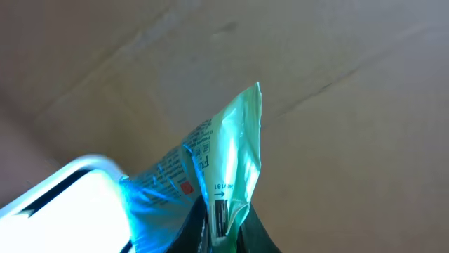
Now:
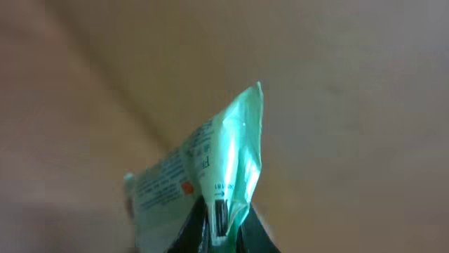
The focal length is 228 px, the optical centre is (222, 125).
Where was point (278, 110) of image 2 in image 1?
[156, 54]
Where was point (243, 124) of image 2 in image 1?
moved
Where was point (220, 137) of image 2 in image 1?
moved
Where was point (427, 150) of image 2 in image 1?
[317, 99]
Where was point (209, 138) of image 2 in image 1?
moved
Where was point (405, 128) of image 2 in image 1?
[297, 75]
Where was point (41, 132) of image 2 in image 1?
out of view
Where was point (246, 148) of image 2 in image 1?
moved
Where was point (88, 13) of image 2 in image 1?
out of view
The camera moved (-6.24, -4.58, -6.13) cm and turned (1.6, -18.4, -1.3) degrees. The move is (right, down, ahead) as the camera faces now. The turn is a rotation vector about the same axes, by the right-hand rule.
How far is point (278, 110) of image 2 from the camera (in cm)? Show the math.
In image 1: (156, 54)
Lens distortion: small
With the camera's turn undone = (156, 54) rotated by (-1.6, 18.4, 1.3) degrees = (233, 63)
Shift in y = 63 − 110 = -47 px
Pixels from centre = 63 − 125 = -62 px
Depth = (focal length × move down − pixels from centre × move ahead) ÷ shift = (228 × (-4.58) − (-62) × (-6.13)) ÷ (-47) = (-1044.24 − 380.06) ÷ (-47) = -1424.3 ÷ (-47) = 30.3 cm
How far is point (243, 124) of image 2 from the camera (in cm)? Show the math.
In image 1: it moved, so can't triangulate
Depth by eye ≈ 9.6 cm
